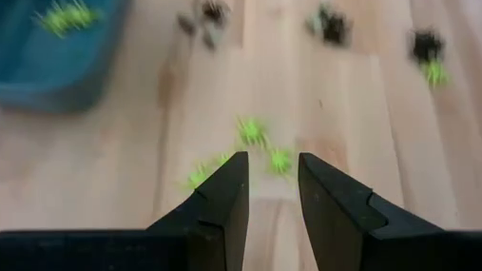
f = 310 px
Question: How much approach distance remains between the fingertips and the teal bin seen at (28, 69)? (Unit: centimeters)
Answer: About 12.5 cm.

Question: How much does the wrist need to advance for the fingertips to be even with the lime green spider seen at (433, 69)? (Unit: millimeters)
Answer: Around 193 mm to go.

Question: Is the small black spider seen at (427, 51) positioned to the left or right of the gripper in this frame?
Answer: Right.

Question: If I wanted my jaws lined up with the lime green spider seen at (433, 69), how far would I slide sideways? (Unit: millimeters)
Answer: It comes to 167 mm to the right.

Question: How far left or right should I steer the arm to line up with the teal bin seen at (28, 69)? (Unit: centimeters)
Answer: 17.2 cm to the left.

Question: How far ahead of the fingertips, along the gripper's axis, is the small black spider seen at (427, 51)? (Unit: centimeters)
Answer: About 20.7 cm, forward only.

